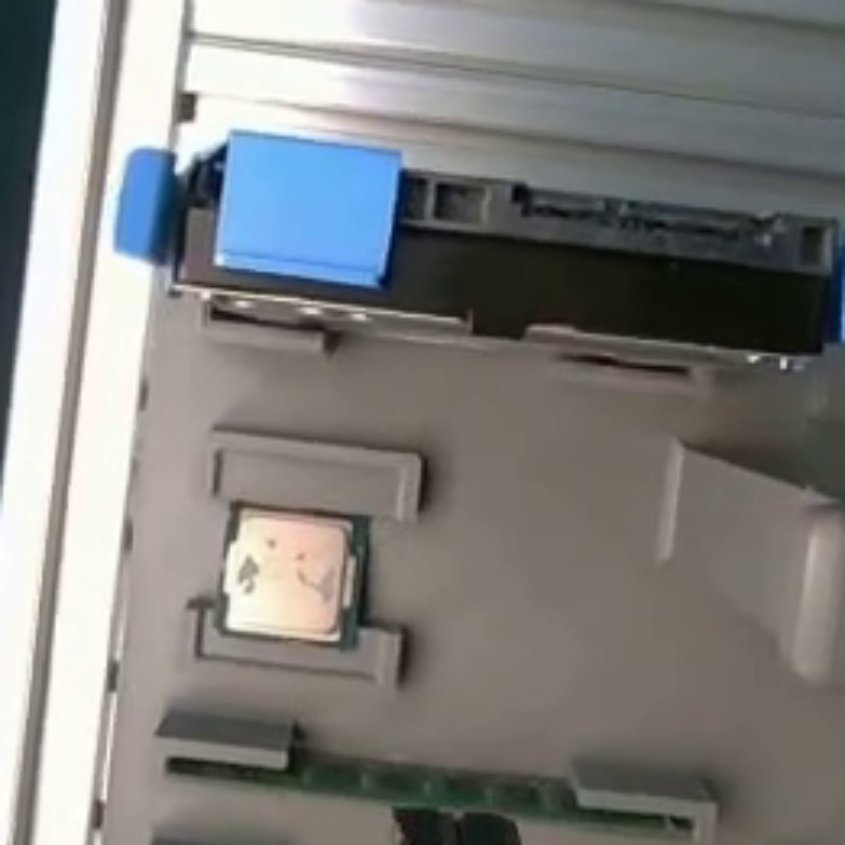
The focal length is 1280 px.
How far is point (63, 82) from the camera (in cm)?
35.2
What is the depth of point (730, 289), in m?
0.195
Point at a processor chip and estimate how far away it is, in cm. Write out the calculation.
Position in the image: (289, 564)
Edge pixels: (223, 567), (361, 585)
Size in the image = sqrt((361 - 223)^2 + (585 - 567)^2) = 139 px
True size ≈ 3.7 cm
Depth = focal length * true size / size in the image = 1280 * 3.7 / 139 = 34.1 cm
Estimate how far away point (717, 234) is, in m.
0.196
